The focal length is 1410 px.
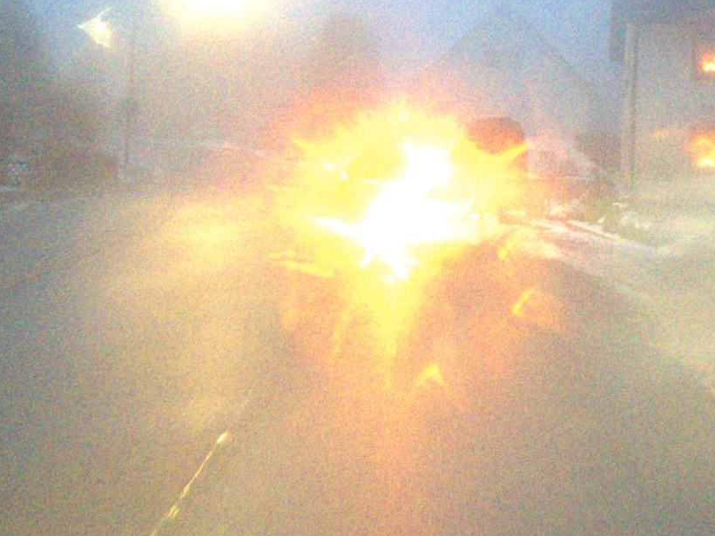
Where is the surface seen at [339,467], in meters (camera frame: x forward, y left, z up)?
(7.49, 0.09, -0.99)

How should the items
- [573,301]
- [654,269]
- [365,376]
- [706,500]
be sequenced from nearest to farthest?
[706,500], [365,376], [573,301], [654,269]

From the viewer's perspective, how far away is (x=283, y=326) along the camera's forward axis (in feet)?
43.8

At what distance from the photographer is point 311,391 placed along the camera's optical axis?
32.0ft

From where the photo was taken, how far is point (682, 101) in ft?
135

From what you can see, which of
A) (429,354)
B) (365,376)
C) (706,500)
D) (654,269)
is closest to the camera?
(706,500)

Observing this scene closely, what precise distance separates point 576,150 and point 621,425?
59.3 m

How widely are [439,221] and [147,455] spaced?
1343 cm

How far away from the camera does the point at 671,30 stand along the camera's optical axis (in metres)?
41.1

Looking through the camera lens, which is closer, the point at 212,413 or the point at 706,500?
the point at 706,500

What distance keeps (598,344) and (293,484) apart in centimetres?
563

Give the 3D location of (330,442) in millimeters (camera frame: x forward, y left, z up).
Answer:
(7994, 143, -925)

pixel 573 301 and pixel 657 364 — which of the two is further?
pixel 573 301

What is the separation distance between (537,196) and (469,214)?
14010 millimetres

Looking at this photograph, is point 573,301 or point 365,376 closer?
point 365,376

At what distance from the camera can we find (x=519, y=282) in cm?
1806

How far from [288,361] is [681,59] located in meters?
32.2

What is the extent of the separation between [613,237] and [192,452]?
19.9 meters

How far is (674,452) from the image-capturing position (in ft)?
24.9

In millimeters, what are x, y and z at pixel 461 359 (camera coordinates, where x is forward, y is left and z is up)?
(11180, -819, -691)

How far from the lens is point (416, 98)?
185ft

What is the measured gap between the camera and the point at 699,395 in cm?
948

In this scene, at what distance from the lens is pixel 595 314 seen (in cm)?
1451
